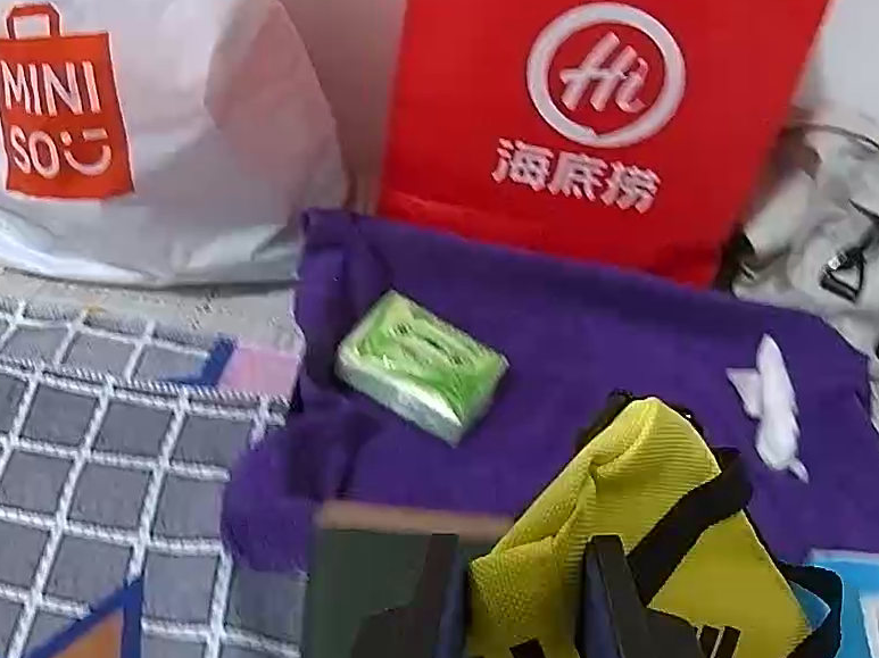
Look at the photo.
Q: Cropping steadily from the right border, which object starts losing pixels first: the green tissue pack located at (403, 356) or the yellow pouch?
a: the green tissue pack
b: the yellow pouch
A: b
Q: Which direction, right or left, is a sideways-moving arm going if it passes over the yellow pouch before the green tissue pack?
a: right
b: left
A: b
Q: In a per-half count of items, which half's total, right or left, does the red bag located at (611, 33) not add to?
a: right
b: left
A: b
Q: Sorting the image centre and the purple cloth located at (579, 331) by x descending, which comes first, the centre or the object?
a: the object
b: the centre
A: a
